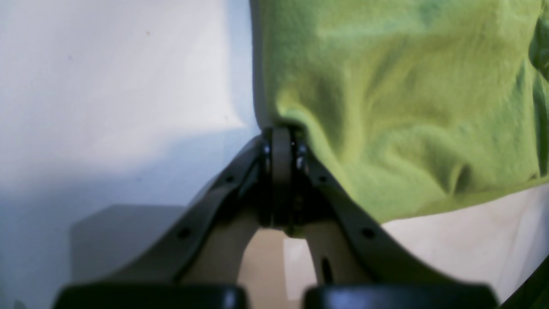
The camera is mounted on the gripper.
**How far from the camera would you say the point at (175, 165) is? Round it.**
~0.11m

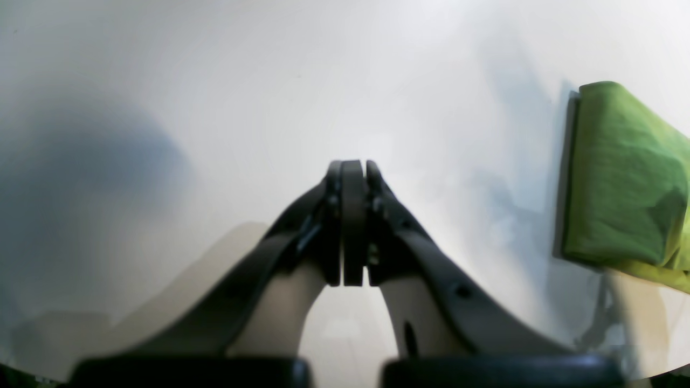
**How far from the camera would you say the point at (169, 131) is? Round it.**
~0.17m

